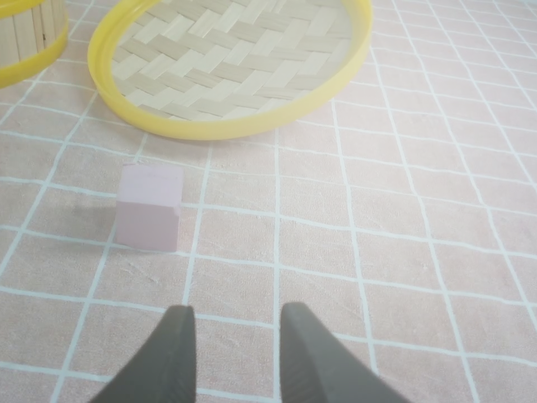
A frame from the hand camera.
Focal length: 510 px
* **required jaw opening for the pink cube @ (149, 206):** 34 mm
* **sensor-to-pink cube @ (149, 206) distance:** 265 mm
